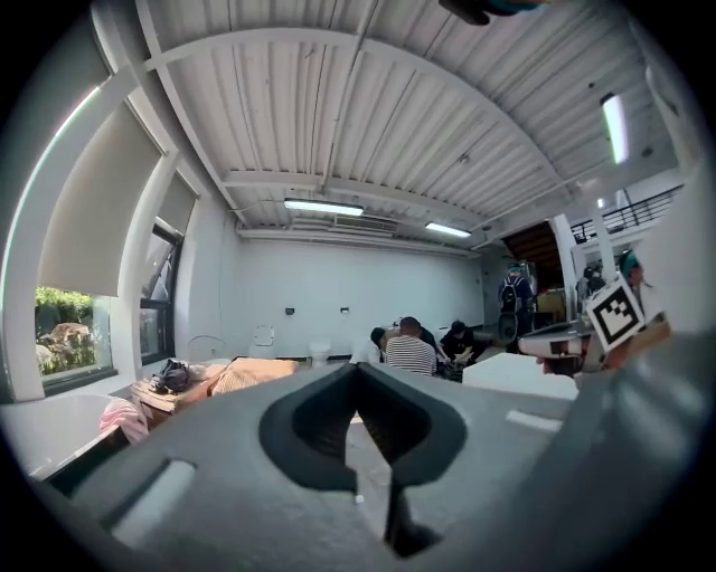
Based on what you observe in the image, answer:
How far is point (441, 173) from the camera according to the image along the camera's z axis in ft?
6.583

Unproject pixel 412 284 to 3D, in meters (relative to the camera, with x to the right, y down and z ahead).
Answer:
(1.378, 0.142, 4.096)

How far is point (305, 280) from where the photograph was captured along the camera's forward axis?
3.429 m

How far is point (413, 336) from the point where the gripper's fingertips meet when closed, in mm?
1494

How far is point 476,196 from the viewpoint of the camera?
241.5 centimetres

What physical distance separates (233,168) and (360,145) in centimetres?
171.3

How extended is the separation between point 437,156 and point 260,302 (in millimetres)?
3828

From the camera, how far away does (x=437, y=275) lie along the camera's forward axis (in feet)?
14.347

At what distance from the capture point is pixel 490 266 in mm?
5074

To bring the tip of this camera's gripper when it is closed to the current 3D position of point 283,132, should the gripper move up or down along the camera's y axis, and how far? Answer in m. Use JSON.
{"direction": "up", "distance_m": 1.619}

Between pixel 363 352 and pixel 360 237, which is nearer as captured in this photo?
pixel 363 352

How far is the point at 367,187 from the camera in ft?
7.362

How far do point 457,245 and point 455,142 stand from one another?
139.26 inches

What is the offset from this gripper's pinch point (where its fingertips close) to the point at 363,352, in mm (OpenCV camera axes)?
(68, 913, 1980)

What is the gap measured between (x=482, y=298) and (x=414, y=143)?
5216 mm

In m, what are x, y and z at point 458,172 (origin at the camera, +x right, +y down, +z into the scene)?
(1.424, -1.501, 1.936)

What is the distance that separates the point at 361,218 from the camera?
305.6cm

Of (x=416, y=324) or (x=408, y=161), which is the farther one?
(x=408, y=161)

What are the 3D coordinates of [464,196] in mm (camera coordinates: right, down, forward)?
(1853, -1427, 2443)

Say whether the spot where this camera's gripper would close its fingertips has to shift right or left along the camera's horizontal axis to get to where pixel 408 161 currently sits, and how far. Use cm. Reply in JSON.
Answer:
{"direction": "right", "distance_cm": 65.1}

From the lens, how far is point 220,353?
2154 millimetres

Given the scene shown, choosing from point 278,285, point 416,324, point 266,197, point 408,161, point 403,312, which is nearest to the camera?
point 416,324

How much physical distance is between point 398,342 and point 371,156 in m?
2.104

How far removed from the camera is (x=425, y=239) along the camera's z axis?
4.218 metres

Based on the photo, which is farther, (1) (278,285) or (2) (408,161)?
(1) (278,285)

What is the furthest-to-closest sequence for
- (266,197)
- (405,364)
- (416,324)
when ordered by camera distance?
(266,197), (416,324), (405,364)

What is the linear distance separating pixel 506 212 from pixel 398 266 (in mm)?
2632
